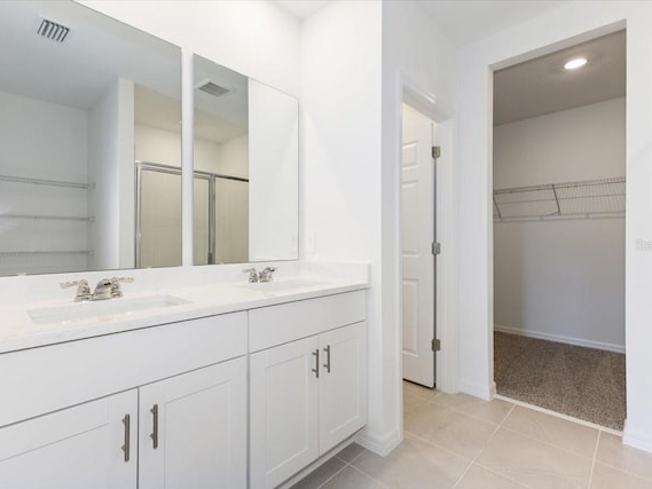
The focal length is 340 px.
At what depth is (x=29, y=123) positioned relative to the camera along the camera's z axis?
4.23 feet

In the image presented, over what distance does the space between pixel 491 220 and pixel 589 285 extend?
2.01 meters

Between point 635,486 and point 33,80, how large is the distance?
3.10m

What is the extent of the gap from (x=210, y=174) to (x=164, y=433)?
1.23 meters

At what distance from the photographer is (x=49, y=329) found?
2.90 feet

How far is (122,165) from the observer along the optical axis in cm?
151

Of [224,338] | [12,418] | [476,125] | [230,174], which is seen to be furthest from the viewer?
[476,125]

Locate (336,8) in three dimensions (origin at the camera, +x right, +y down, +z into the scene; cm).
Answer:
(6, -142, 201)

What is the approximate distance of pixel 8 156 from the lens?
1240 mm

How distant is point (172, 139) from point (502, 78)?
9.36ft

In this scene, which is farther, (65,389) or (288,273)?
(288,273)

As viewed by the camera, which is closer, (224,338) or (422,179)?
(224,338)

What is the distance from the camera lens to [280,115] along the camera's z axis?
2.14 meters

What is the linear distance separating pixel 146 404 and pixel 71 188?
3.08ft

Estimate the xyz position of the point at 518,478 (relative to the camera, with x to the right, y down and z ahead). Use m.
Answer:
(0.91, 1.10, 1.59)

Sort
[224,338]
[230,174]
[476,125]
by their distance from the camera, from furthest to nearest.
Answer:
[476,125]
[230,174]
[224,338]

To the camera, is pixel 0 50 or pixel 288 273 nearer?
pixel 0 50

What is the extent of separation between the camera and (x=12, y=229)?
4.09 ft

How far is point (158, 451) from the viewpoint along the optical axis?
1.05 meters

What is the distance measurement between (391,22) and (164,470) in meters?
2.27

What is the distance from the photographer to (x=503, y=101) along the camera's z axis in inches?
137

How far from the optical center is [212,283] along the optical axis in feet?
5.86

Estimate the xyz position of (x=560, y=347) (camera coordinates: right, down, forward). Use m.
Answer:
(2.47, 1.08, 3.53)
